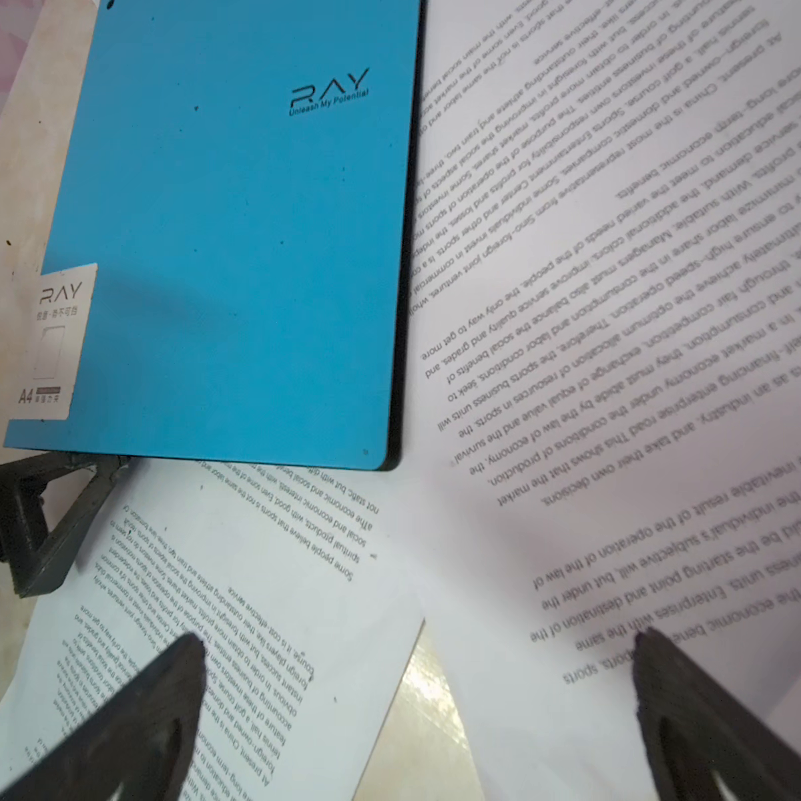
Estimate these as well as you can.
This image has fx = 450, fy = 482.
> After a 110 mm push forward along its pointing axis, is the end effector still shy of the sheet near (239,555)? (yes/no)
No.
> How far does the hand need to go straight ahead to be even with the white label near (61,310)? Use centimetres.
That'd be 19 cm.
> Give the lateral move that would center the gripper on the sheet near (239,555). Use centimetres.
Close to 7 cm left.
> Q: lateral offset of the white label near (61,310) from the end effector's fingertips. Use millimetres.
My estimate is 198 mm left.
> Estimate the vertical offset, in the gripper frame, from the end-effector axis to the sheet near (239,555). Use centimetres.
You'd move 6 cm down.
